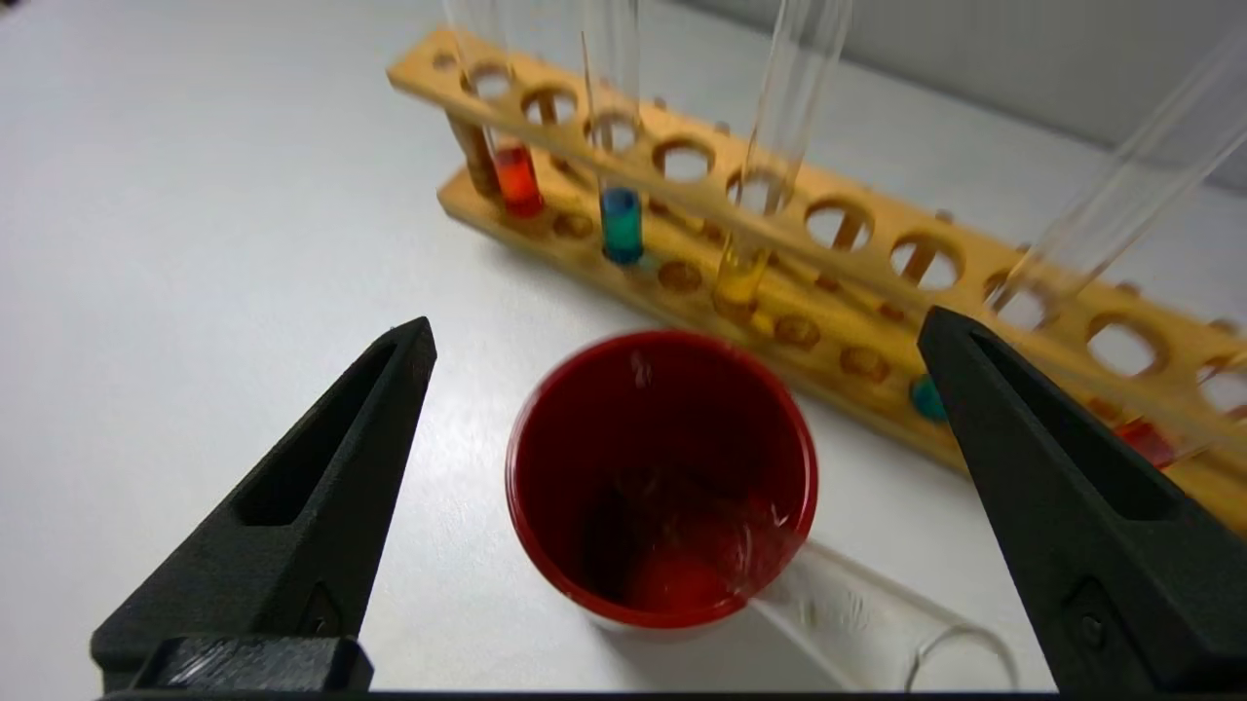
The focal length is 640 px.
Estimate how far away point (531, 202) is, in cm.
30.7
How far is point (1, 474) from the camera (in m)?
0.267
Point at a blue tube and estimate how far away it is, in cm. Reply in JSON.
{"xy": [617, 225], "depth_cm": 27.4}
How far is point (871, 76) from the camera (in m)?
0.378
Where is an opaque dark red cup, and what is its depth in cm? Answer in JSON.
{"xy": [660, 405], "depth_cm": 20.9}
